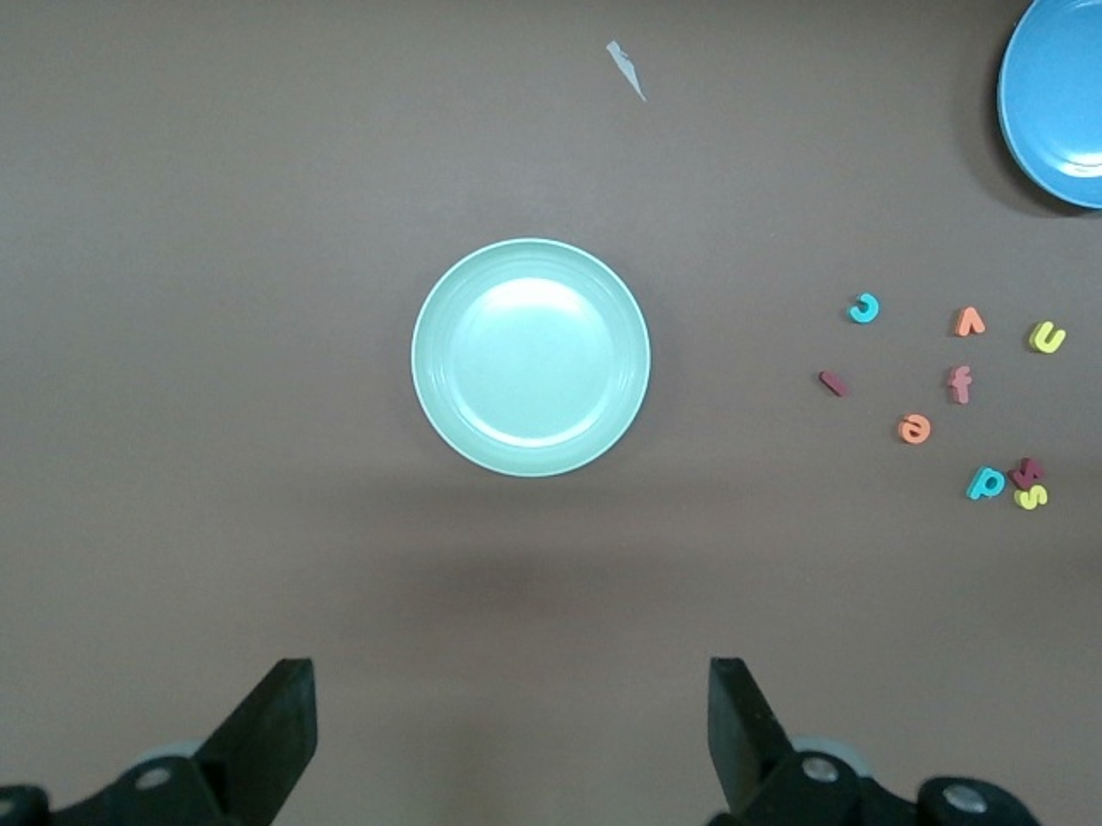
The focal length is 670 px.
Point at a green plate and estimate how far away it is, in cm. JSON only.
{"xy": [529, 334], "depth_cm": 56.9}
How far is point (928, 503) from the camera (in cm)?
60.4
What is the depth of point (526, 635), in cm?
60.9
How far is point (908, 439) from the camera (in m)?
0.593
